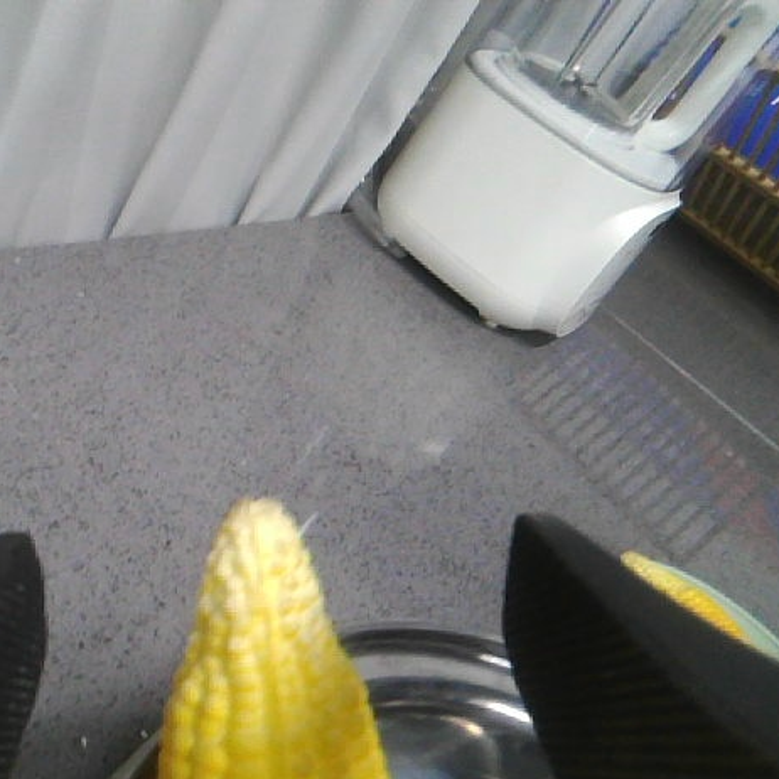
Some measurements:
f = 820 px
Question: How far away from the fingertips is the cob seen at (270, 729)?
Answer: 3.0cm

